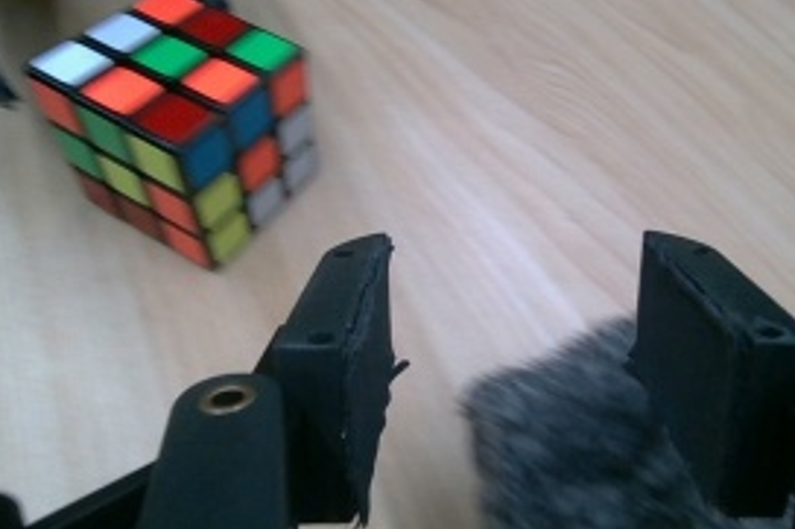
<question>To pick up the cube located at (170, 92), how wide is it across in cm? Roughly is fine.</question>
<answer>9</answer>
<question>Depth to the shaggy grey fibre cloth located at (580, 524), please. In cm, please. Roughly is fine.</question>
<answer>17</answer>
